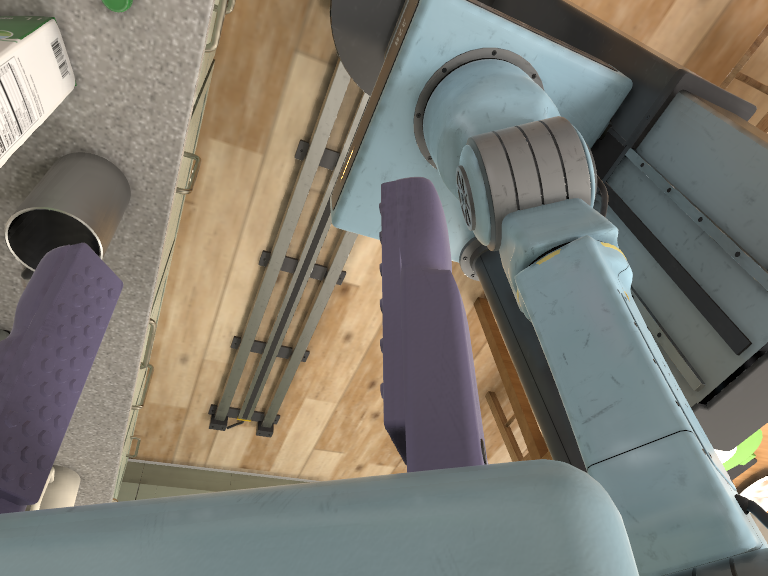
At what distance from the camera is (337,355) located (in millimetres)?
2159

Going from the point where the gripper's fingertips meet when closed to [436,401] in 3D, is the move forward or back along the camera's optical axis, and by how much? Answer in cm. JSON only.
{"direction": "back", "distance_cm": 4.2}

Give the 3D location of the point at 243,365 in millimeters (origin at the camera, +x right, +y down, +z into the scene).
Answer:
(-544, 300, 2075)

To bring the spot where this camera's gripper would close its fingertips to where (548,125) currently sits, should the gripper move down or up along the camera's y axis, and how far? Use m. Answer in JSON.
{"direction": "up", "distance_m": 0.135}

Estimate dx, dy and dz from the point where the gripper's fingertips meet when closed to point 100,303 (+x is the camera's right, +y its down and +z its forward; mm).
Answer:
(-67, 21, 7)

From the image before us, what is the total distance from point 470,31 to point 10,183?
0.551 meters

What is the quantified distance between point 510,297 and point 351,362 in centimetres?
155.2

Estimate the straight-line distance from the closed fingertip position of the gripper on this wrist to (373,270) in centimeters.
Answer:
178.9

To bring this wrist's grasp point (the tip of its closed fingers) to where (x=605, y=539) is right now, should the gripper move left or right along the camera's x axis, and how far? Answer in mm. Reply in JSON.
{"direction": "right", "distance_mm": 20}

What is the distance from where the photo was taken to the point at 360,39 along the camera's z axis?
117.8cm

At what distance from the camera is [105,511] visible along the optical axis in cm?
6.5

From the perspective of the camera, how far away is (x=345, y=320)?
2.043 meters

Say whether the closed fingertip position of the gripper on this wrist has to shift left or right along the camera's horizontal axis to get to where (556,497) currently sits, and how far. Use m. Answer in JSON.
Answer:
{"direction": "right", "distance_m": 0.016}

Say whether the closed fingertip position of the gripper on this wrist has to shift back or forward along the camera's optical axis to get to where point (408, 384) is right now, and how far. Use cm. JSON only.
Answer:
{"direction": "back", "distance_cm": 3.9}

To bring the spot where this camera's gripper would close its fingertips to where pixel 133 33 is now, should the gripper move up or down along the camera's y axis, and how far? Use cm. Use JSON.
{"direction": "up", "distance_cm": 23.5}

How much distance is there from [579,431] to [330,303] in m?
1.672

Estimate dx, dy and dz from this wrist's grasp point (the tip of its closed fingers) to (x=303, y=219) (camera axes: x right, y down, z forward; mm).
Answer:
(-262, -206, 1622)

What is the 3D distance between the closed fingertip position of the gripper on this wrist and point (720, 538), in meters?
0.266

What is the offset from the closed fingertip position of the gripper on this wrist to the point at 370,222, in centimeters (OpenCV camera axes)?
(-1.9, -7.5, 63.3)

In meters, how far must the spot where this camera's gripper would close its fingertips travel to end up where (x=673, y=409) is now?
0.270
